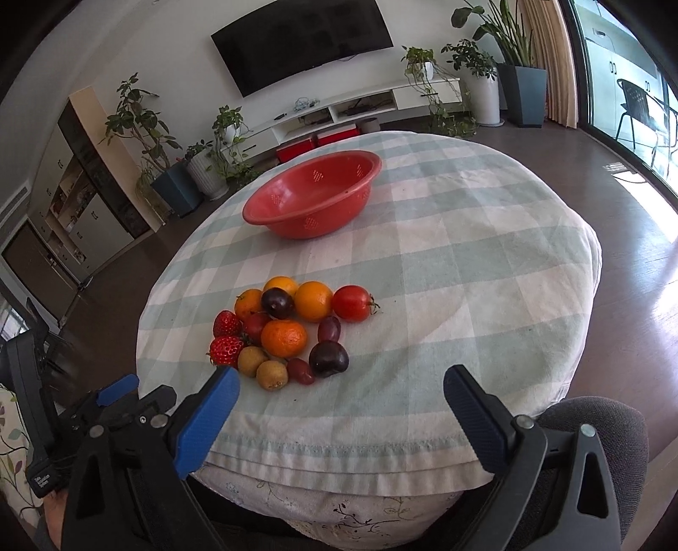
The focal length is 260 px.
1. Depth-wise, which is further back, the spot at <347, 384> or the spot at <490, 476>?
the spot at <347, 384>
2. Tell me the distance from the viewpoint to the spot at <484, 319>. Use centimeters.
around 18.4 cm
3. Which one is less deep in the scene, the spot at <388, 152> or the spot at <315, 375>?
the spot at <315, 375>
